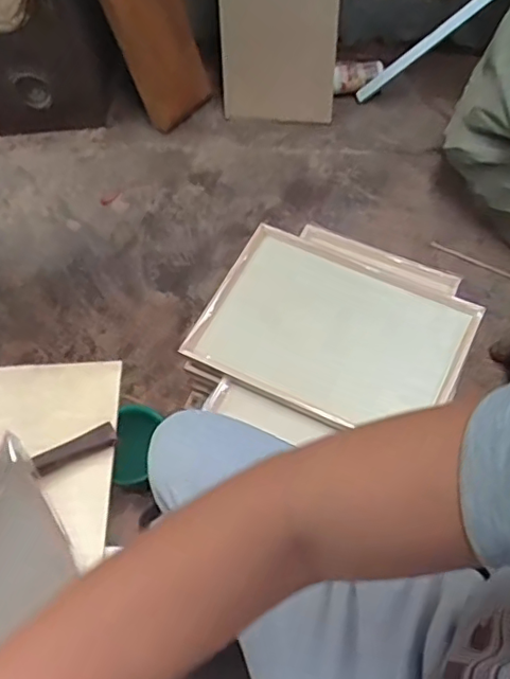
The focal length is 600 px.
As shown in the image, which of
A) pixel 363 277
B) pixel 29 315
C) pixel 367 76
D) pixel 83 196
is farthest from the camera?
pixel 367 76

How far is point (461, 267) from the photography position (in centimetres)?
151.9

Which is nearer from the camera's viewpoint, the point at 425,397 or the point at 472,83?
the point at 425,397

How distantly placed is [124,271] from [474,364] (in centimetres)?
88.4

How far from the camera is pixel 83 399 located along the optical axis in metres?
0.849

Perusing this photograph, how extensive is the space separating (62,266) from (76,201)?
22.9cm

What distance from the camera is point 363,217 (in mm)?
1592

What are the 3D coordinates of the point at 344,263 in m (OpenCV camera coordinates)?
(0.160, -0.136, 1.083)

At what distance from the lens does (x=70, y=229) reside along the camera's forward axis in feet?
5.246

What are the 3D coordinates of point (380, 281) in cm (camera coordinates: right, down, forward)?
(22.0, -10.2, 106.1)

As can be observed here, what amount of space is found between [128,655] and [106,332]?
1191mm

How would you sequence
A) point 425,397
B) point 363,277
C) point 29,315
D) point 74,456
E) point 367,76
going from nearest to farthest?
point 74,456
point 425,397
point 363,277
point 29,315
point 367,76

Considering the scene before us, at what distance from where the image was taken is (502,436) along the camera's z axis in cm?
26.2

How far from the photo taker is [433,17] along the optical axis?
6.492 feet

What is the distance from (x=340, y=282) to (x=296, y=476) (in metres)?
0.778

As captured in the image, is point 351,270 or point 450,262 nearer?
point 351,270

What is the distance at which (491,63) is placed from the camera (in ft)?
4.762

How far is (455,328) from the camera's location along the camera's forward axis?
1.011 meters

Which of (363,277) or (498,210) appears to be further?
(498,210)

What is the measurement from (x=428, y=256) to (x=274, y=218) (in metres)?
0.417

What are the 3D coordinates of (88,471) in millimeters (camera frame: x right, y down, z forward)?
(-213, 170, 770)

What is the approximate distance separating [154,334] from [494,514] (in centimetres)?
119.0

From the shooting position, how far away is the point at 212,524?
0.302m
